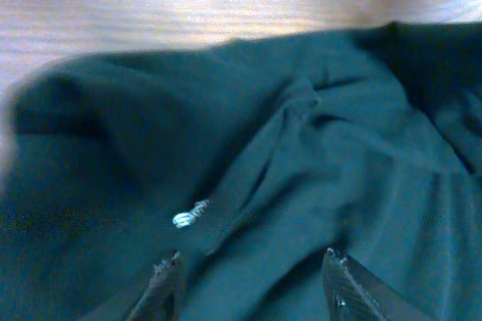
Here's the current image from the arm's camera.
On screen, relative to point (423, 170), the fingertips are lower.
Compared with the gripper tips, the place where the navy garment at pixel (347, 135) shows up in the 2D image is higher.
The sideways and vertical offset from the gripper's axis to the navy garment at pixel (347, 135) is 0.087 m right and 0.024 m down.
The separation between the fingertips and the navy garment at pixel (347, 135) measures 0.202 m.
